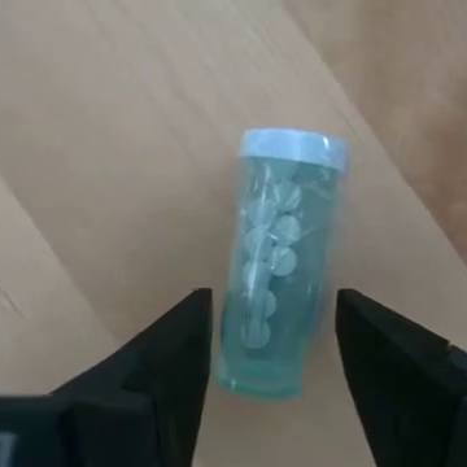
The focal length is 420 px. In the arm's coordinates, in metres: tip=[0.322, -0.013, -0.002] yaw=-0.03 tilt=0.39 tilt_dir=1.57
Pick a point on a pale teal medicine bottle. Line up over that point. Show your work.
Pale teal medicine bottle: at (293, 160)
Spot straight below the gripper: (280, 303)
Offset right in the image ≈ 0.001 m
Offset up in the image ≈ 0.034 m
Image right, in the arm's axes = (cos(yaw), sin(yaw)) = (cos(-0.03), sin(-0.03)) = (1.000, -0.030)
Image up, in the arm's axes = (-sin(yaw), cos(yaw)) = (0.030, 1.000)
Move = offset right × image right + offset up × image up = 0.001 × (1.000, -0.030) + 0.034 × (0.030, 1.000) = (0.002, 0.034) m
New position = tip + move = (0.322, -0.013) + (0.002, 0.034) = (0.324, 0.021) m
Distance to move = √(0.002² + 0.034²) = 0.034 m
Lined up before moving (within 0.02 m)? 0.034 ≥ 0.02, so no
